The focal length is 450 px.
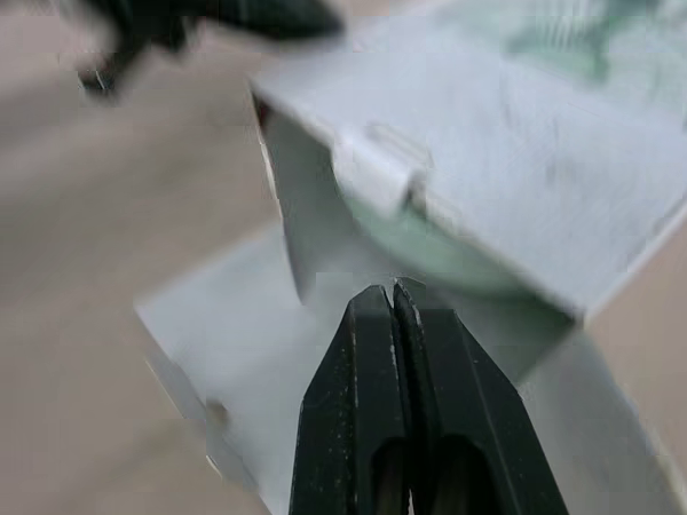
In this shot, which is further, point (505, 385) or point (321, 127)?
point (321, 127)

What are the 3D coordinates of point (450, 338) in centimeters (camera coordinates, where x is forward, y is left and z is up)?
(6.9, -1.7, -1.3)

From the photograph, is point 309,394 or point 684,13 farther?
point 684,13

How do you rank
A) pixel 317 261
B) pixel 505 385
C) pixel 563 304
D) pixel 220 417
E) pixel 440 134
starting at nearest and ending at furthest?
pixel 505 385 → pixel 563 304 → pixel 440 134 → pixel 220 417 → pixel 317 261

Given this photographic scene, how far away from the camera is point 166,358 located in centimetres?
19.0

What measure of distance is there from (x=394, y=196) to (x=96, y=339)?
14.9 cm

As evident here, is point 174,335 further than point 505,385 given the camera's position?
Yes

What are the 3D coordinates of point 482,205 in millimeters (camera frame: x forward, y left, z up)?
(125, -39, 15)

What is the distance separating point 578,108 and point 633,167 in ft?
0.099

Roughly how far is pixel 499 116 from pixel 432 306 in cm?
9.7

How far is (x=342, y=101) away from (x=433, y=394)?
0.397 ft

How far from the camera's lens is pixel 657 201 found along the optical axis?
0.122 metres

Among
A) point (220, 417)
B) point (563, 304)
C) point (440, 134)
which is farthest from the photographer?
point (220, 417)

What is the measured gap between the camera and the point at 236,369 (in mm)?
186

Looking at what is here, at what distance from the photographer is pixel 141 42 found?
0.180 m

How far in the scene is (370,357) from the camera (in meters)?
0.067

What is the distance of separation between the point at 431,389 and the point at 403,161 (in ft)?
0.291

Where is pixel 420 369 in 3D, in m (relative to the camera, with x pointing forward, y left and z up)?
(0.065, -0.011, -0.017)

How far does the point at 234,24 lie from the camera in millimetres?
186

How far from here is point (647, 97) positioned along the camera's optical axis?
150 millimetres

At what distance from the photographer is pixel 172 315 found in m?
0.202

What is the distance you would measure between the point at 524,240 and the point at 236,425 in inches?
5.02

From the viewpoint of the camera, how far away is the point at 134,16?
0.173 metres
